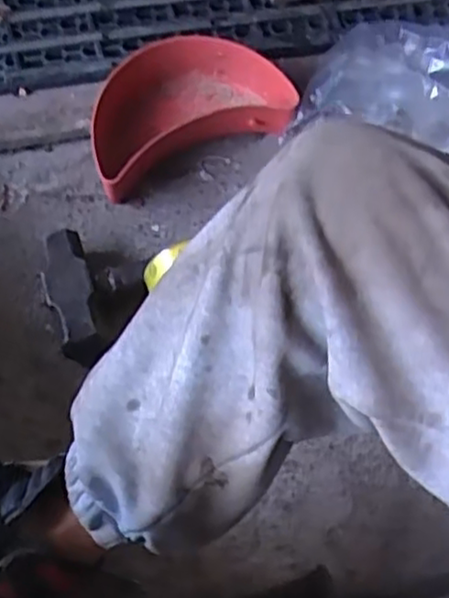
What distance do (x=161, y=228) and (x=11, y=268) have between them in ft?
0.576

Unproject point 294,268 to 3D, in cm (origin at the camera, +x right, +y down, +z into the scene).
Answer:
(3.9, -1.7, 40.0)

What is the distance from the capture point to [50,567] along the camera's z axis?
524 mm

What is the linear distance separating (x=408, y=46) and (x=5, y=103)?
49.3 centimetres

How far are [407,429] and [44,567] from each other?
0.293m

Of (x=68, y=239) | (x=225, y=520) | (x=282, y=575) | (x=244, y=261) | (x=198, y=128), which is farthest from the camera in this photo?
(x=198, y=128)

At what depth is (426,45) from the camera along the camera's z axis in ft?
2.800

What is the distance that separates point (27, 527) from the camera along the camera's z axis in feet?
1.720

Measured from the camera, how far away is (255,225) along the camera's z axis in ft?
1.365

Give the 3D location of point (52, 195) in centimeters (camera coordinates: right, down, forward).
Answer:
(-20.4, -12.2, 84.9)

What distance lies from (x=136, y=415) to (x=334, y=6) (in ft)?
2.219

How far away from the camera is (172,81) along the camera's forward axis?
870 mm

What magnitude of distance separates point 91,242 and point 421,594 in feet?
1.684

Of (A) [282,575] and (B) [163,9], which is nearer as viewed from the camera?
(A) [282,575]

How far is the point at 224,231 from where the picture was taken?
43.9cm

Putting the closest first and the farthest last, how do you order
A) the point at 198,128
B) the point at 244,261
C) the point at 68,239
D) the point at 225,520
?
the point at 244,261 < the point at 225,520 < the point at 68,239 < the point at 198,128

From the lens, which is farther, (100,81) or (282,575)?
(100,81)

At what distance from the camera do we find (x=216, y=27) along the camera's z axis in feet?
3.001

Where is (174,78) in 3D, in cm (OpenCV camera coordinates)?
(-6.0, -26.6, 86.8)

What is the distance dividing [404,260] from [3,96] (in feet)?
2.157

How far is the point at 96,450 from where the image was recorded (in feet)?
1.578

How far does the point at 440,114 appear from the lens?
0.860 meters

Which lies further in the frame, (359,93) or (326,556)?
(359,93)
